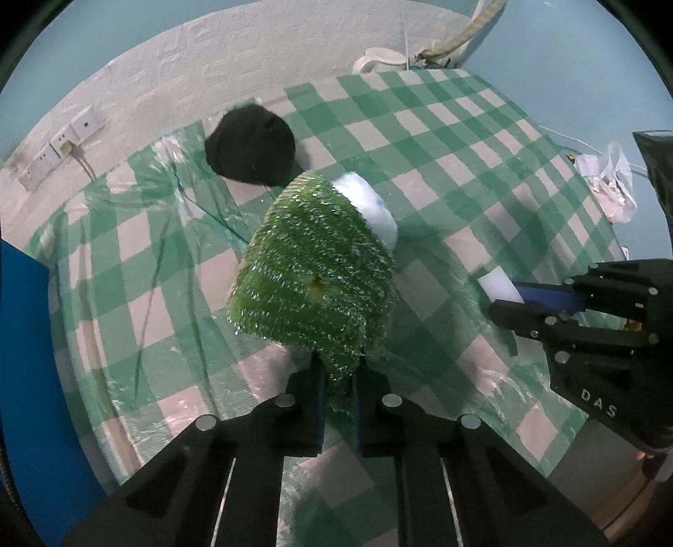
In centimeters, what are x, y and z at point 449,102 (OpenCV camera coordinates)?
(14.1, -22.4, 23.9)

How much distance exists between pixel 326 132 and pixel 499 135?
21.9cm

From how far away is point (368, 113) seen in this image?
0.212 m

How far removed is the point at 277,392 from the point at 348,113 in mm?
239

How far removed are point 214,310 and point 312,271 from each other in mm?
86

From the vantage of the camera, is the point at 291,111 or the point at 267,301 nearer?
the point at 267,301

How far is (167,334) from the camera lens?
0.133 meters

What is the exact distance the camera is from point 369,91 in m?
0.216

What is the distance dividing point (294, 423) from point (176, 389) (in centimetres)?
9.9

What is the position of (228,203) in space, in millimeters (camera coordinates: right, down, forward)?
(-77, -58, 170)

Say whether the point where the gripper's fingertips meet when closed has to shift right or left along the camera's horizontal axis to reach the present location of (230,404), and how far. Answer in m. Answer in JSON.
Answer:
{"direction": "left", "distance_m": 0.059}

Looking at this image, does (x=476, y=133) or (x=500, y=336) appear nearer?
(x=500, y=336)

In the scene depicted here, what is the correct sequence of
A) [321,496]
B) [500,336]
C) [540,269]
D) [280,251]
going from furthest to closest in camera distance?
[540,269], [500,336], [321,496], [280,251]

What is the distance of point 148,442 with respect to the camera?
0.103 m

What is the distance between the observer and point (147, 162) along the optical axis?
16.0 centimetres

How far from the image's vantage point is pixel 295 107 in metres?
0.196

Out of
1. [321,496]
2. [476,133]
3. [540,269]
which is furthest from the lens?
[476,133]

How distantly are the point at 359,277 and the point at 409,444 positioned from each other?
65 millimetres

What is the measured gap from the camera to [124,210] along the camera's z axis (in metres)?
0.151

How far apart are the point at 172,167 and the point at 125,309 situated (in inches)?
4.66

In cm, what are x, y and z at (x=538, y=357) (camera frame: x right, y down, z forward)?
(15.2, 5.5, 14.3)

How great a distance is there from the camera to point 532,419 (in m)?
0.120

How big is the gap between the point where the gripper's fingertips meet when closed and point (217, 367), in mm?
69

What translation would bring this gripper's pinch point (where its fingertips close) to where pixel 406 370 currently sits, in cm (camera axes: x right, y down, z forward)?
(4.4, 1.7, 1.5)

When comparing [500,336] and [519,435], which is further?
[500,336]

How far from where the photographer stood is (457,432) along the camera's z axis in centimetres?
5.9

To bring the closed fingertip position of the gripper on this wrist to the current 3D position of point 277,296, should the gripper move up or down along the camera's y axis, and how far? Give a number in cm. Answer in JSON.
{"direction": "up", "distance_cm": 3.0}
